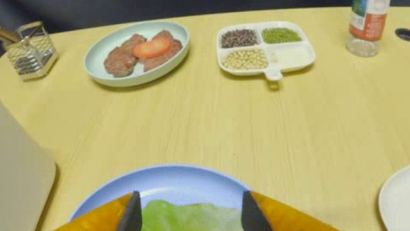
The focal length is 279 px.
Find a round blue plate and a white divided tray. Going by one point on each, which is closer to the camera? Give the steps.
Round blue plate: pixel (174, 183), depth ≈ 26.5 cm
White divided tray: pixel (267, 48), depth ≈ 45.7 cm
Depths: 26.5 < 45.7
Closer to the camera: round blue plate
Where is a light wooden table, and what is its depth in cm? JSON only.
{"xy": [330, 130], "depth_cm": 30.3}
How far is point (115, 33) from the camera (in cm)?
56.8
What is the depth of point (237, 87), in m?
0.409
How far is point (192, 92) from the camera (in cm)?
41.3
